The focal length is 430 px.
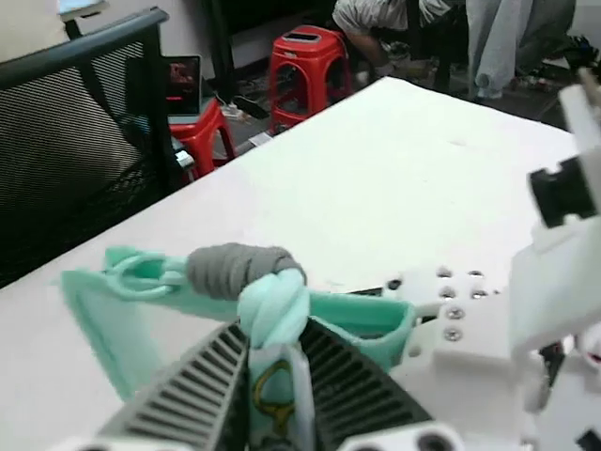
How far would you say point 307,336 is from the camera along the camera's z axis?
107 mm

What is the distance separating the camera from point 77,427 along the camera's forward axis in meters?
0.348

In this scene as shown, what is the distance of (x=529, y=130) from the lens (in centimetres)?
55.2

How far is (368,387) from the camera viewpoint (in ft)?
0.295

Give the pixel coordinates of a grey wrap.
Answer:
[235, 268]

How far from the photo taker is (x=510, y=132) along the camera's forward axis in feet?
1.812

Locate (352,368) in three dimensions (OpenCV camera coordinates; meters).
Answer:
(0.014, 0.033, 0.096)

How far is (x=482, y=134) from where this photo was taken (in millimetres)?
555

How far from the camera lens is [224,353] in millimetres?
100

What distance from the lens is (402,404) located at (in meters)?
0.085

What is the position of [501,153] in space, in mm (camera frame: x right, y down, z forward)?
(258, -82, 524)
